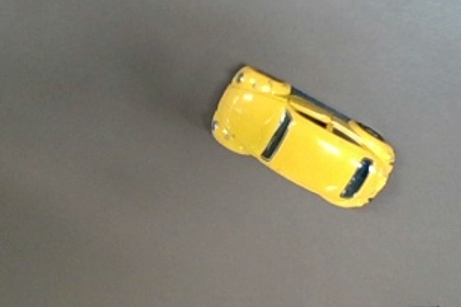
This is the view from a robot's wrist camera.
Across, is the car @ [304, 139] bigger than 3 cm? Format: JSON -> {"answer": true}
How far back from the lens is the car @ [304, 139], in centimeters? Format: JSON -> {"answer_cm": 29.5}
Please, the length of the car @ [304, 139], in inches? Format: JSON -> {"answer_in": 3.8}
